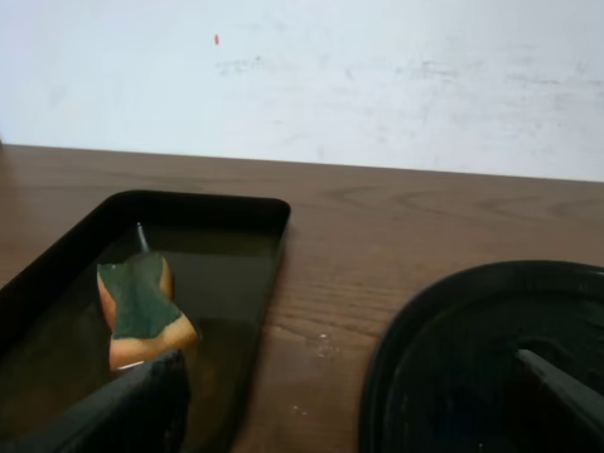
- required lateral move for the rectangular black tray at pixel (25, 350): left
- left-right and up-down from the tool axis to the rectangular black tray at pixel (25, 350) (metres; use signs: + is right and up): [-0.230, -0.135]
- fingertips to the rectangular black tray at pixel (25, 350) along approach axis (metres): 0.150
